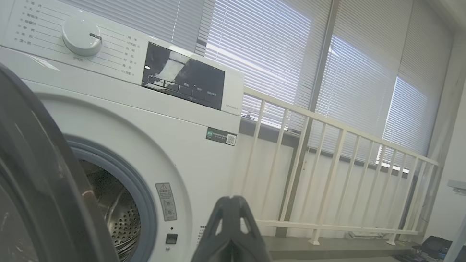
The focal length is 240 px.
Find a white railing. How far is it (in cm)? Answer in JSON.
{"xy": [373, 216], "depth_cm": 188.9}
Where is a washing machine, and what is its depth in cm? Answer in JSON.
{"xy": [140, 100], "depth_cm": 41.2}
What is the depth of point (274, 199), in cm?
157.2
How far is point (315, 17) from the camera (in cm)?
157.8
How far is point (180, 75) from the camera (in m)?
0.444
